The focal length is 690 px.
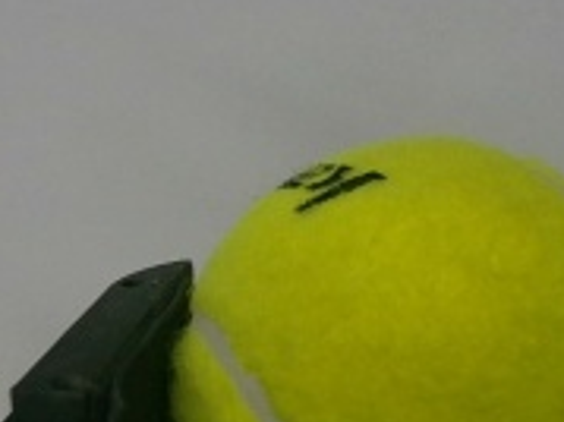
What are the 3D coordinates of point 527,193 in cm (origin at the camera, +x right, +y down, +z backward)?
(2.5, -0.2, -6.7)

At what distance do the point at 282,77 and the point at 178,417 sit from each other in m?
0.107

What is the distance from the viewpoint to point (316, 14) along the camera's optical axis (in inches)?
7.03

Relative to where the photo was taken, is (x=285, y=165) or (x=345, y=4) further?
(x=345, y=4)

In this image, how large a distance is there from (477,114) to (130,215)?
0.268 feet

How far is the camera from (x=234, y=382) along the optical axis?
0.070 m

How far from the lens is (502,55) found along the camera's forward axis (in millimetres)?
164

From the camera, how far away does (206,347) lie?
7.5cm

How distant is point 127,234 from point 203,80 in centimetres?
4.4

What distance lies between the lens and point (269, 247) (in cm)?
7.2

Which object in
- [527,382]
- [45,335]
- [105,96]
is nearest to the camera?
[527,382]

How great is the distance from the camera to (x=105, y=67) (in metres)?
0.179

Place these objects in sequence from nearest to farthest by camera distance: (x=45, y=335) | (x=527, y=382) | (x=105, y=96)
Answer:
(x=527, y=382)
(x=45, y=335)
(x=105, y=96)

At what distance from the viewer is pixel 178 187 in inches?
6.23

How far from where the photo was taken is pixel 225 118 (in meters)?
0.166

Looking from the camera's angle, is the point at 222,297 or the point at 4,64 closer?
the point at 222,297

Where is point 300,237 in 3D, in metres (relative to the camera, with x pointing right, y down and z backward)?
(0.002, 0.003, -0.068)

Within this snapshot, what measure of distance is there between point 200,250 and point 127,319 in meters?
0.069

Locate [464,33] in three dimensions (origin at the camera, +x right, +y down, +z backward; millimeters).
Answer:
(46, -44, -169)

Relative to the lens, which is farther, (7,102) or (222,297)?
(7,102)

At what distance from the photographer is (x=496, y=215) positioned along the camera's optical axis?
6.3 centimetres
